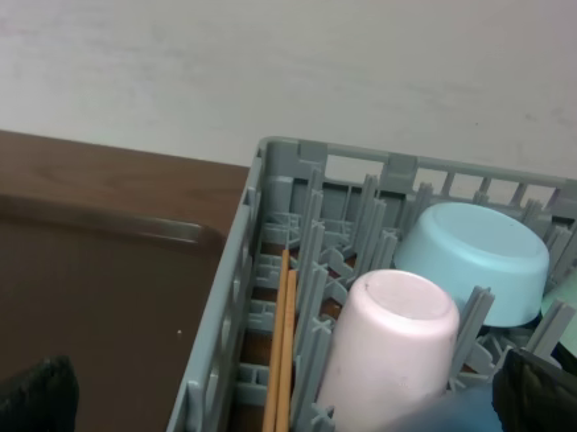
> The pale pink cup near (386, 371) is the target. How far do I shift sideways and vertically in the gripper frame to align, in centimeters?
Move the gripper 5.2 centimeters right and 7.8 centimeters down.
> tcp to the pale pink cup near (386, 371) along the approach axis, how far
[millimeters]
Looks like 91 millimeters.
